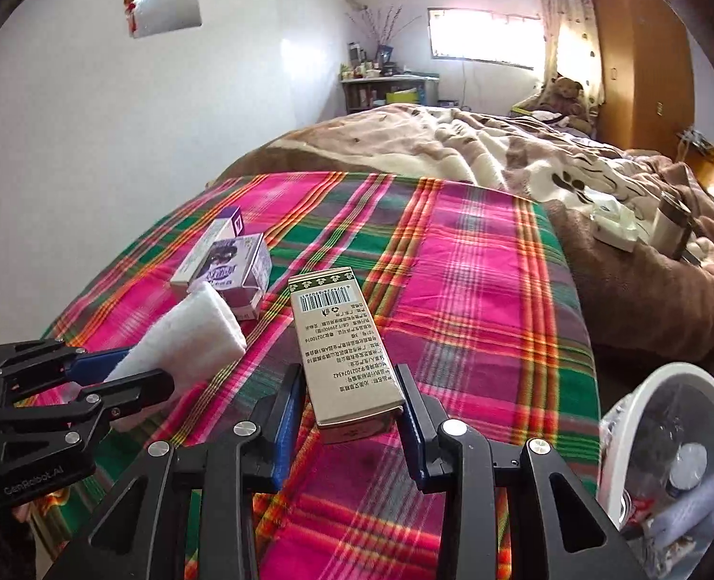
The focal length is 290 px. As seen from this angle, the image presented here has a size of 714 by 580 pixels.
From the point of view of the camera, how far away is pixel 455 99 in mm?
2008

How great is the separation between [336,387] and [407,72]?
269.8cm

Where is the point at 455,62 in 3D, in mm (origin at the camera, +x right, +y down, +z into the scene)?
(841, -1904, 1804)

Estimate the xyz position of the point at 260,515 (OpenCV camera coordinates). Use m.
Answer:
(-0.046, 0.111, 0.108)

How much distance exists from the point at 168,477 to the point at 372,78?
249.6 centimetres

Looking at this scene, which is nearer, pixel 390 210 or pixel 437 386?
pixel 437 386

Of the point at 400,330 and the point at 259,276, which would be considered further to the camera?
the point at 259,276

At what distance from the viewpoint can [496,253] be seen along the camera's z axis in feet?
0.820

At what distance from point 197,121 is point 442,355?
1479 mm

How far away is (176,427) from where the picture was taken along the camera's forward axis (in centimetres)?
14.7

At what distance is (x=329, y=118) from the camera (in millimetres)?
1958

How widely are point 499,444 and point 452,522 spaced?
0.033m

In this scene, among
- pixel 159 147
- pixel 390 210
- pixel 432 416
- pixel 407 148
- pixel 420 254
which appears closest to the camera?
pixel 432 416

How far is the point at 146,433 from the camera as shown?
0.460 ft

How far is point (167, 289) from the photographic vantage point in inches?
10.16

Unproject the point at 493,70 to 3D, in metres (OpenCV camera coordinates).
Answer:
(1.136, -1.808, 1.707)

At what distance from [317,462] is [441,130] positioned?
988mm

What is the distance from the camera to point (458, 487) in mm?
54

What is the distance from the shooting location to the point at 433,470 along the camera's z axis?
0.214ft

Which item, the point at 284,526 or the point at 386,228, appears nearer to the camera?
the point at 284,526

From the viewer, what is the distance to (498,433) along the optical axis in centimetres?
13.2

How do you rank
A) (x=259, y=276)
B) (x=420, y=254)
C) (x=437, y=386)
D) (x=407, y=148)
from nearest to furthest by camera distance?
(x=437, y=386) → (x=259, y=276) → (x=420, y=254) → (x=407, y=148)

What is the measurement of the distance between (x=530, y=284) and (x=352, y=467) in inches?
7.66
